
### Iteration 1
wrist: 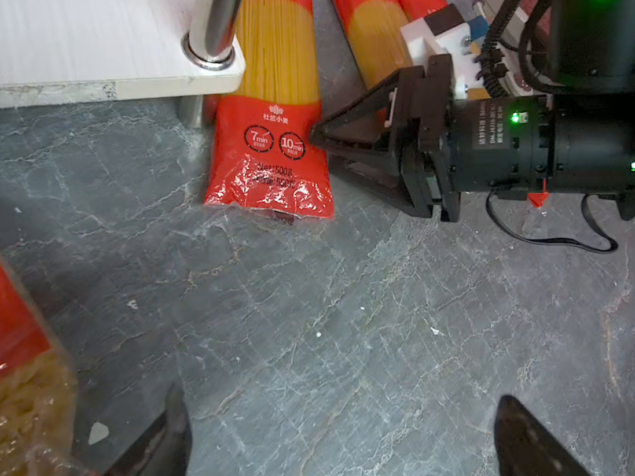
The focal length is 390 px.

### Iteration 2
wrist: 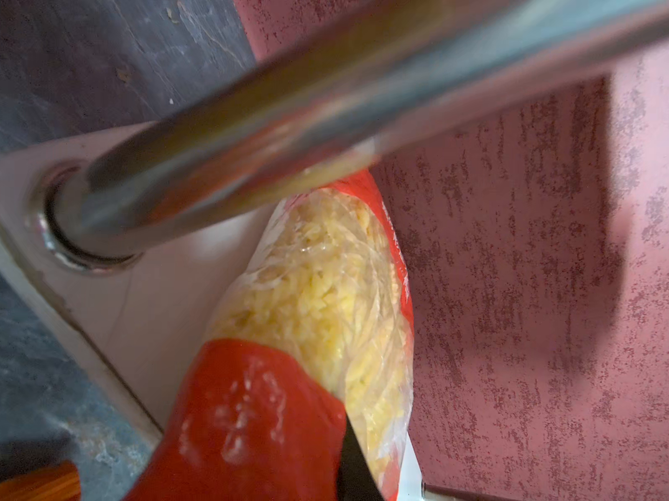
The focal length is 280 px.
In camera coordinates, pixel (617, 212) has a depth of 33.1 centimeters.
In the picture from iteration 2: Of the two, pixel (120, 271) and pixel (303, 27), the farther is pixel (303, 27).
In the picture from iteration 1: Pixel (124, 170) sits 25.7 centimeters from the camera.
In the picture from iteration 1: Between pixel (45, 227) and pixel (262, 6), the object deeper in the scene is pixel (262, 6).
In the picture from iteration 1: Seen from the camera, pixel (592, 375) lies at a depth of 34.2 centimeters.
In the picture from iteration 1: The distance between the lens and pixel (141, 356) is 22.6 centimeters.
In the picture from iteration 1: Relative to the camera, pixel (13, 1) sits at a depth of 20.0 centimeters.
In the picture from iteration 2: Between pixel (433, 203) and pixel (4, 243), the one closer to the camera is pixel (4, 243).
